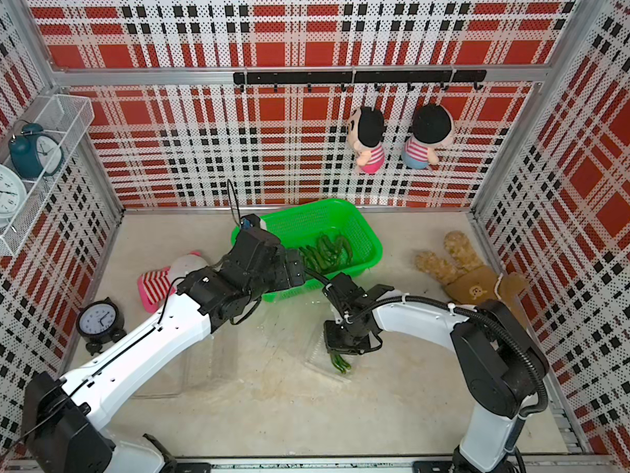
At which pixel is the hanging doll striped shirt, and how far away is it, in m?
(432, 126), 0.940 m
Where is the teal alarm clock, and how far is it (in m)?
(35, 153), 0.725 m
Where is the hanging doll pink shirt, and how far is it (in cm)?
(366, 126), 93.6 cm
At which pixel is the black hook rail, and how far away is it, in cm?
(306, 78), 90.1 cm
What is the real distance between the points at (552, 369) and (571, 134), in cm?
57.0
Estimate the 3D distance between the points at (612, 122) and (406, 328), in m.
0.626
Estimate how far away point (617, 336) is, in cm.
76.6
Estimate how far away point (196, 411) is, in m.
0.851
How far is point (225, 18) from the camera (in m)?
0.835
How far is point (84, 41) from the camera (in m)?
0.865
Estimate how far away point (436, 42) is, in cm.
87.6
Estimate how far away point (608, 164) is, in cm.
78.3
